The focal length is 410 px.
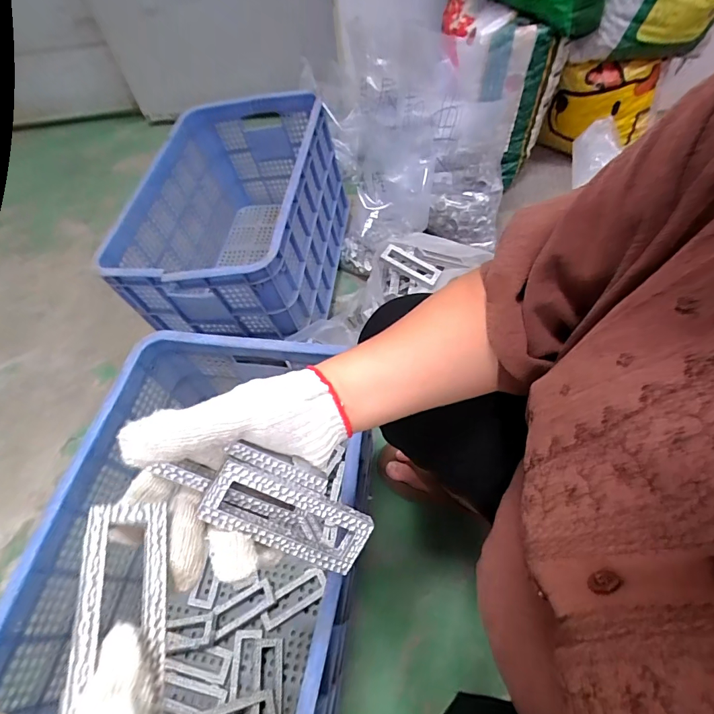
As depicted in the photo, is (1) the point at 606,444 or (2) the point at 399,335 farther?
(2) the point at 399,335

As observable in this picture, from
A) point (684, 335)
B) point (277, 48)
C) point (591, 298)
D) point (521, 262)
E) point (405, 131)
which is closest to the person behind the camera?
point (684, 335)

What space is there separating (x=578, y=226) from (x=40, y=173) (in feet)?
5.121

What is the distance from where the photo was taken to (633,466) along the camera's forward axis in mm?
178

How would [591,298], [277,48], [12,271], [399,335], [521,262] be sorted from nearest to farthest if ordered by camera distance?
[591,298], [521,262], [399,335], [277,48], [12,271]

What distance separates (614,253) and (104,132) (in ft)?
5.316

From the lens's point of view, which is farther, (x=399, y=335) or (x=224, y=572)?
(x=399, y=335)

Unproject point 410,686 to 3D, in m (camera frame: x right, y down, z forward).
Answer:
(0.078, 0.478, 0.600)

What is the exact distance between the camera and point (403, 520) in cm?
70.9

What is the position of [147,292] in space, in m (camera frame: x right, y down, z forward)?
(-0.367, -0.114, 0.724)

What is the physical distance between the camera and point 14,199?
1.210 meters

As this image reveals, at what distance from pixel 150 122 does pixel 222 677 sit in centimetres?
149.0

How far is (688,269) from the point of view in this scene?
0.174 meters

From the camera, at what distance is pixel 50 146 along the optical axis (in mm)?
1303

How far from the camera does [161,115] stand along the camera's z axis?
4.264 ft

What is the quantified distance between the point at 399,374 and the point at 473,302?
0.266ft

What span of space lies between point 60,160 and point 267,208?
73.5 cm

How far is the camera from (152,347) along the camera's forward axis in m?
0.621

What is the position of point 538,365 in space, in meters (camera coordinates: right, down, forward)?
(0.121, 0.006, 0.275)

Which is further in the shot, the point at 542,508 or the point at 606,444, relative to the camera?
the point at 542,508

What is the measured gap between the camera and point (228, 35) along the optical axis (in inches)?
41.54

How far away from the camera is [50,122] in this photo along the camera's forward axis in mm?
1338

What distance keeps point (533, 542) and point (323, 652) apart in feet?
0.993
